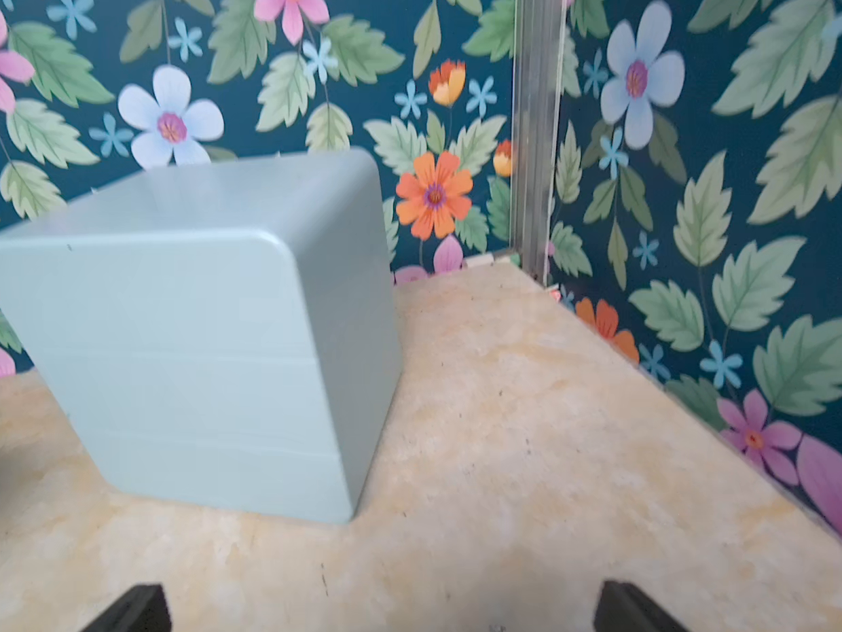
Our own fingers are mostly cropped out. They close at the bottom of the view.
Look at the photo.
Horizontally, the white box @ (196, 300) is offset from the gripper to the left.
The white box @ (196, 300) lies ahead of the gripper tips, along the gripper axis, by 0.124m.
